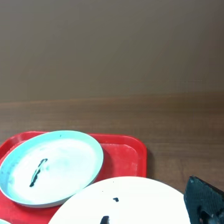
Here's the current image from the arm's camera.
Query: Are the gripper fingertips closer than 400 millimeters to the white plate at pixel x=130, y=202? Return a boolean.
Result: True
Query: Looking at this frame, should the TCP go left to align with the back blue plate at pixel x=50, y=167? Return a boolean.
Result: True
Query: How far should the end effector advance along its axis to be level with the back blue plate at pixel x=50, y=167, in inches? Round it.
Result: 9
